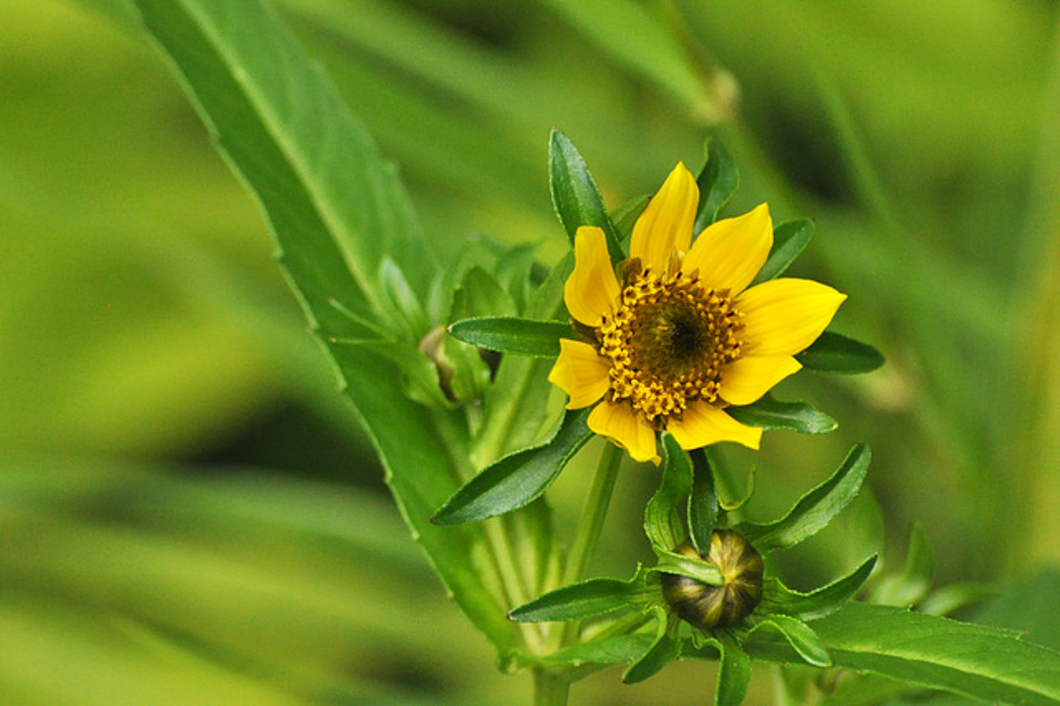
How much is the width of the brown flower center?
1.4 cm

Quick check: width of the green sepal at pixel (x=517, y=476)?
0.5 cm

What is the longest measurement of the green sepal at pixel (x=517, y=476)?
1.6 cm

